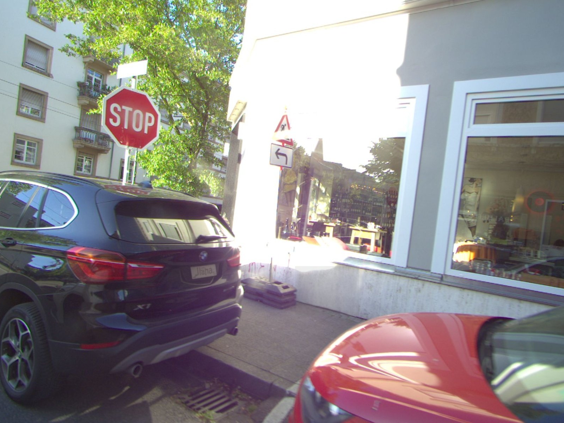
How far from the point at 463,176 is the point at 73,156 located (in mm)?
29296

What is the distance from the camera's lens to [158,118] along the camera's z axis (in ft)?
18.8

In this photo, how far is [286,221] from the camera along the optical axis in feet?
21.5

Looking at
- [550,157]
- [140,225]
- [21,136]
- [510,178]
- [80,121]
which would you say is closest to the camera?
[140,225]

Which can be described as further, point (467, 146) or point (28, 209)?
point (467, 146)

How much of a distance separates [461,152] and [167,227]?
390 cm

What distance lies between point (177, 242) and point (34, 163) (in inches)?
1099

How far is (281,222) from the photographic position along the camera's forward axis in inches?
255

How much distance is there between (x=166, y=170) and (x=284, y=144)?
346 inches

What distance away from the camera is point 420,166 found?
4875 mm

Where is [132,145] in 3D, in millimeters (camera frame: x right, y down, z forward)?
(-2302, -977, 5413)

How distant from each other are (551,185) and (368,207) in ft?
24.3

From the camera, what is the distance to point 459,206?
15.2 ft

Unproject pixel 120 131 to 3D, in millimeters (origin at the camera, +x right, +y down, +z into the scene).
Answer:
(-2411, -1144, 5257)

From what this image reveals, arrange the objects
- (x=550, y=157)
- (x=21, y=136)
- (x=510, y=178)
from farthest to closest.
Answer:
(x=21, y=136)
(x=510, y=178)
(x=550, y=157)

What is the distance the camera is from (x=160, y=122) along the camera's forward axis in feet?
19.0

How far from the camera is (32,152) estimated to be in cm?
2506

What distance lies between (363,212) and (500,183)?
651cm

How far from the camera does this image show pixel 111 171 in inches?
1186

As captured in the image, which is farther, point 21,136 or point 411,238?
point 21,136

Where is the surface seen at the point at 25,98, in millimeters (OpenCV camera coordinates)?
(-17373, -7373, 24023)

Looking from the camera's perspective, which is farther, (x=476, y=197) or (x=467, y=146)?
(x=476, y=197)

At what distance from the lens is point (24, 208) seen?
2.80 m
